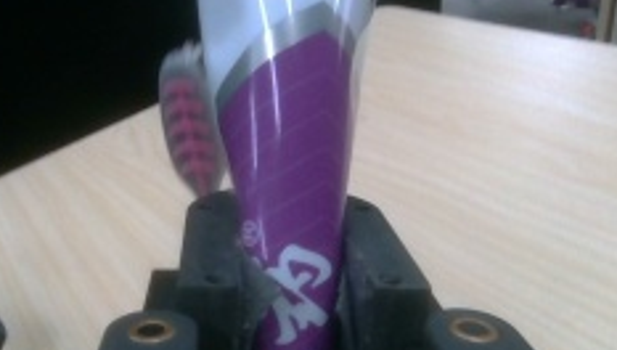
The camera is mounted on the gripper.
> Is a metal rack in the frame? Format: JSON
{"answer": false}
> At which pixel can you see a tube, and how far away, in millimetres? Format: JSON
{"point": [287, 120], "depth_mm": 78}
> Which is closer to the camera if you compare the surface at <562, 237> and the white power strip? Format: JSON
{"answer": null}
